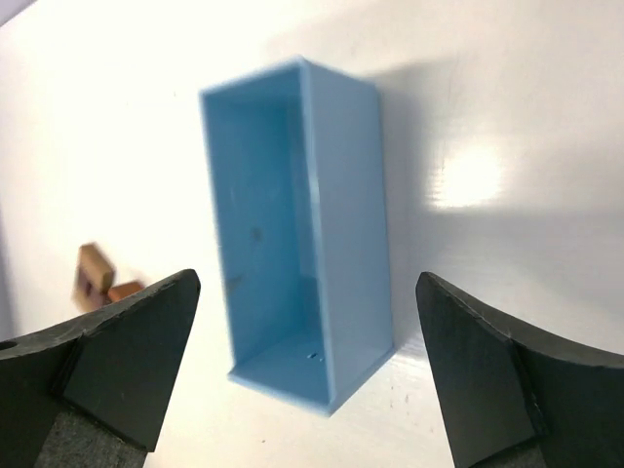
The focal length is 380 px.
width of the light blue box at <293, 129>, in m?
0.098 m.
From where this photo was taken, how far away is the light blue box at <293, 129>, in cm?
26.1 cm.
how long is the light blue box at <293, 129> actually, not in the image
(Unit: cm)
16.6 cm.
